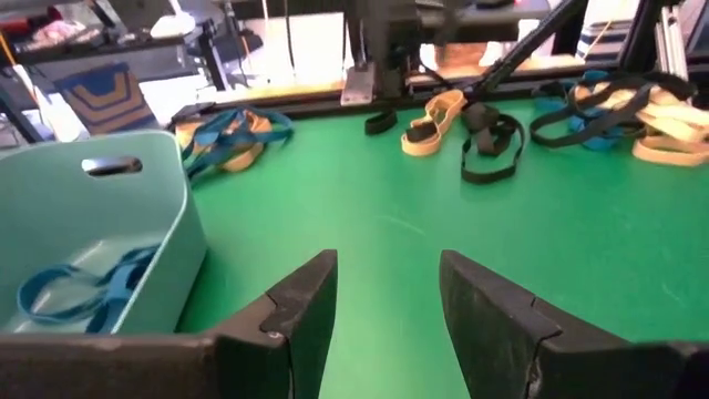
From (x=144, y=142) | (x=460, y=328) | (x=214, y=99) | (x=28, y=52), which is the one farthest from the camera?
(x=28, y=52)

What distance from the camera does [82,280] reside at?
34.0 cm

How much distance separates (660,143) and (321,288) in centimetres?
47.1

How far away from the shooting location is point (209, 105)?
2.060 feet

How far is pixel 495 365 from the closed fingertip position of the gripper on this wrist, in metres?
0.04

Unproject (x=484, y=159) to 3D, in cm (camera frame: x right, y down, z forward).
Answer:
(15.4, -5.3, 43.5)

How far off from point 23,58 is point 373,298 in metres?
2.20

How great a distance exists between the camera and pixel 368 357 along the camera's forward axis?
0.26 m

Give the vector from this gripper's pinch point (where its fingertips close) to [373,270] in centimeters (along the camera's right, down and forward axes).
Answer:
(0.4, 4.2, 21.1)

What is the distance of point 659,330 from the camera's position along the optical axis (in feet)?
0.81

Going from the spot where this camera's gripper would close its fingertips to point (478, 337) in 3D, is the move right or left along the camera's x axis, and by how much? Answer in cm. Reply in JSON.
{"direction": "right", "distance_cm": 1.7}

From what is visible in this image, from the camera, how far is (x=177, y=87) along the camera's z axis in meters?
2.97

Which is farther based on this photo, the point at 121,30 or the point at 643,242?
the point at 121,30

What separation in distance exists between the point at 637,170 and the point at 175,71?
3278mm

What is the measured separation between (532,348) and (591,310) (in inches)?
10.11

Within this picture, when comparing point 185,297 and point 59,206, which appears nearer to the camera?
point 185,297

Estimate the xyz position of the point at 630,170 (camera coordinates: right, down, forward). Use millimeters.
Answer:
(296, -35, 384)

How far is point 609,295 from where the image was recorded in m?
0.27

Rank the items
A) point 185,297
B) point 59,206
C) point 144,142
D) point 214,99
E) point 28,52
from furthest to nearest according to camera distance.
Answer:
point 28,52
point 214,99
point 59,206
point 144,142
point 185,297

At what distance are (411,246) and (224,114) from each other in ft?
1.22

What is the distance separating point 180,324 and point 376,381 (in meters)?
0.17

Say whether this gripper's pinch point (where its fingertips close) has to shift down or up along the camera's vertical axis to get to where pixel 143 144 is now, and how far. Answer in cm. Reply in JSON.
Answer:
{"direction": "up", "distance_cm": 7.3}

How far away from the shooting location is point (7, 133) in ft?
8.36

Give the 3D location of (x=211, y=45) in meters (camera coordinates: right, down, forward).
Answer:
(-0.778, -0.832, 1.892)

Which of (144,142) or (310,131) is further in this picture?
(310,131)

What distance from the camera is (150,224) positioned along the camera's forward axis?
37.5 centimetres

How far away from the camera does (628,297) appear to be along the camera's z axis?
0.883ft
